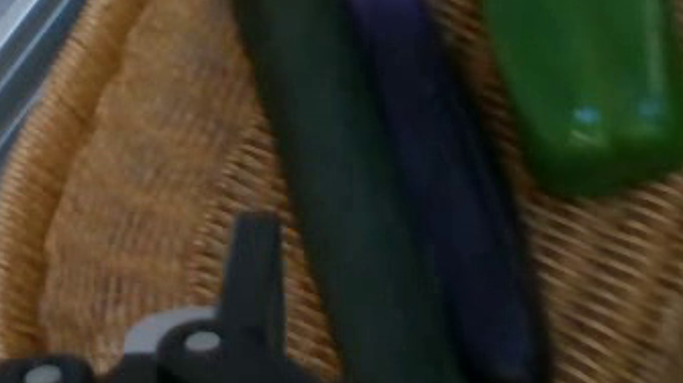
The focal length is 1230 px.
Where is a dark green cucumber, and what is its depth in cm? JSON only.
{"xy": [312, 88], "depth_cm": 42.0}
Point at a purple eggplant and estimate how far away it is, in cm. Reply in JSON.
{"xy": [453, 180], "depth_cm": 40.7}
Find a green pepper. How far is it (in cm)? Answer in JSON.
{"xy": [575, 1], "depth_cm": 39.7}
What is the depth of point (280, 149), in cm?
42.0
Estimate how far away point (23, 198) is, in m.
0.423
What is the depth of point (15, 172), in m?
0.422
